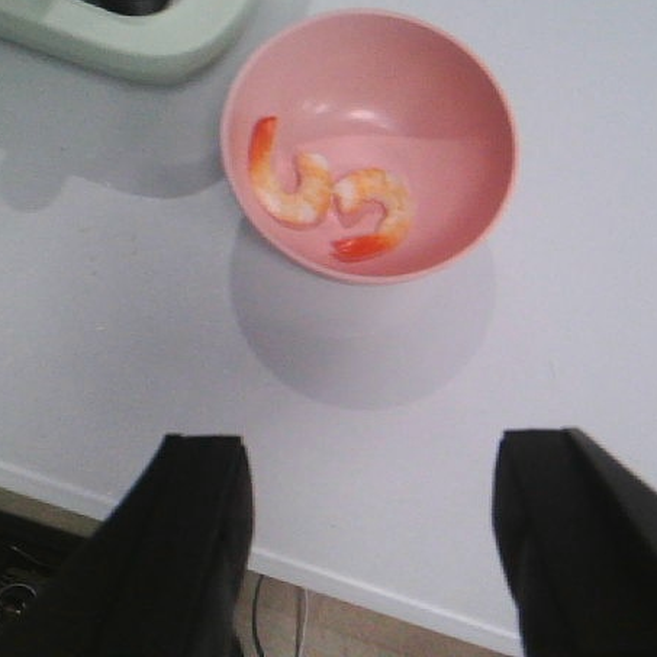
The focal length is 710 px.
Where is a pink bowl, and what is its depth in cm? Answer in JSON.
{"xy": [367, 87], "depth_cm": 36.3}
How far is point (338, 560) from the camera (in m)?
0.329
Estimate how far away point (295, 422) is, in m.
0.342
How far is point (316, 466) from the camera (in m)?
0.339
